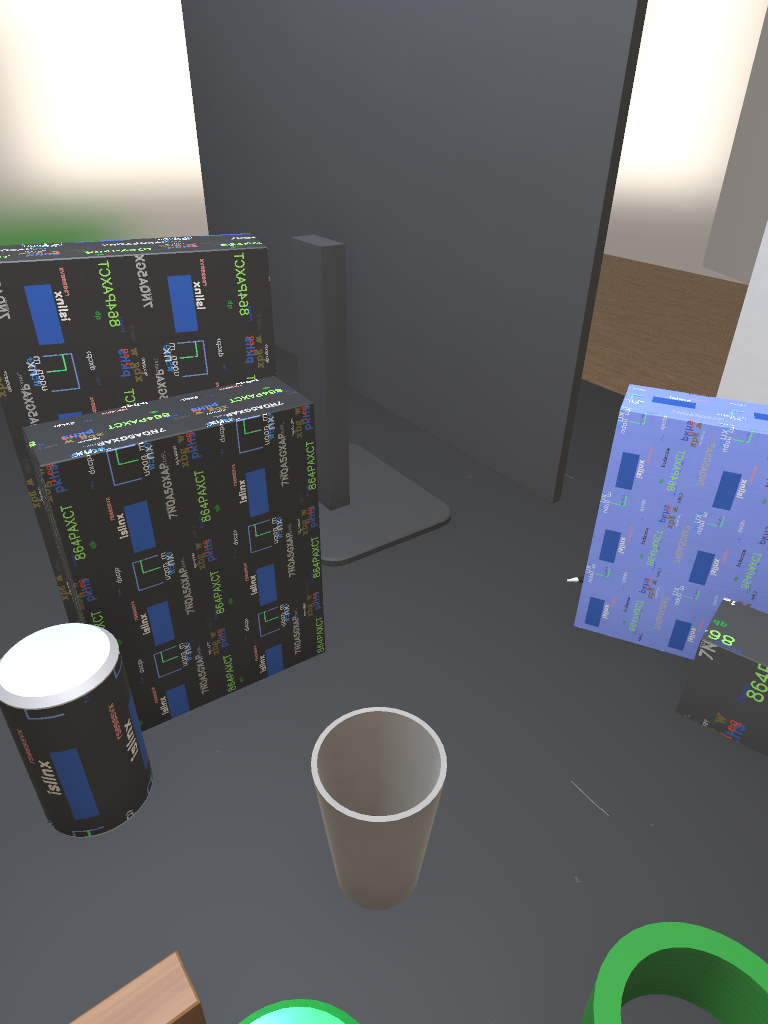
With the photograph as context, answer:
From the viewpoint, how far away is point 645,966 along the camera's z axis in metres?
0.322

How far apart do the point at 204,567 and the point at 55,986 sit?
23.6 cm

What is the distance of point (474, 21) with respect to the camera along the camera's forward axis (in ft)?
1.337

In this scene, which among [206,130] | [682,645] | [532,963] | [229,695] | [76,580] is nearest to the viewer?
[532,963]

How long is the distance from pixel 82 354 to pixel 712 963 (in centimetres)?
51.9

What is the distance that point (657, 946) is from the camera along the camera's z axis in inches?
12.52

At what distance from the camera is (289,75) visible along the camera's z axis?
23.11 inches

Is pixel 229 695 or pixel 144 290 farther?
pixel 229 695

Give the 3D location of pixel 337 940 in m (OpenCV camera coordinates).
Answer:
(-0.025, 0.234, 0.363)

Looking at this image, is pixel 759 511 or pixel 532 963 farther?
pixel 759 511

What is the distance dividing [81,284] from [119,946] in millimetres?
404

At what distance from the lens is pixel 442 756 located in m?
0.348

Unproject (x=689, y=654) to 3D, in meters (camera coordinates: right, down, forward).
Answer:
(0.251, 0.117, 0.547)

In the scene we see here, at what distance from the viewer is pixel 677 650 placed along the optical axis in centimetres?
55.0

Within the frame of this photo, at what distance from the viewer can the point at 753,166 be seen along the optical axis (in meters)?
4.365

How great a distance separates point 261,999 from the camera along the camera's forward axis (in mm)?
339

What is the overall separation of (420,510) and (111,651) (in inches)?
15.92
